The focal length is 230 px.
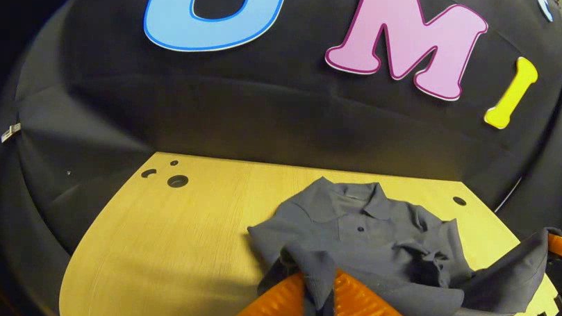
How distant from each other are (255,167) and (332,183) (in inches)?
8.56

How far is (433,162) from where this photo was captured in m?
0.58

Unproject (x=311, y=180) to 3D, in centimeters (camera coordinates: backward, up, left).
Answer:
(-58.6, -6.9, -8.1)

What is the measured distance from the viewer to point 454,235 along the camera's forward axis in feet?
1.16

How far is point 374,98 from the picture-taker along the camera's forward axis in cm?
46.0

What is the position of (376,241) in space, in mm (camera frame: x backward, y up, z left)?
(-401, -198, -194)

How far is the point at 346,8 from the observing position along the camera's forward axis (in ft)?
1.09

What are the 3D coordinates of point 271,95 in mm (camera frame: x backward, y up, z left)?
(-475, 156, 25)

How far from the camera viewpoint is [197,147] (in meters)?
0.60

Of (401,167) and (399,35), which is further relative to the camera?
(401,167)

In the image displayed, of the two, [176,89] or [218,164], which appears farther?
[218,164]

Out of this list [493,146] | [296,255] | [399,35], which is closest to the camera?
[296,255]

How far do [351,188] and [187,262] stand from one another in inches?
17.61

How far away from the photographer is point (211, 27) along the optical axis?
14.15 inches

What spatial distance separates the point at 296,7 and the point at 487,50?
1.581 feet

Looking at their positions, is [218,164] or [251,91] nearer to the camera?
[251,91]

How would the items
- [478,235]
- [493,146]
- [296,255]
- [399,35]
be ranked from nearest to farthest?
1. [296,255]
2. [399,35]
3. [478,235]
4. [493,146]

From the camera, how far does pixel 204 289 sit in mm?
266

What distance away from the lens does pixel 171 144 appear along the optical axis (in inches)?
23.63

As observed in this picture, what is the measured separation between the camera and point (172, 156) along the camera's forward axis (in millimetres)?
628

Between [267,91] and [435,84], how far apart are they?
0.39 m

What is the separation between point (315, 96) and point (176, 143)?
410mm

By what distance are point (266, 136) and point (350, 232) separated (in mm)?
329
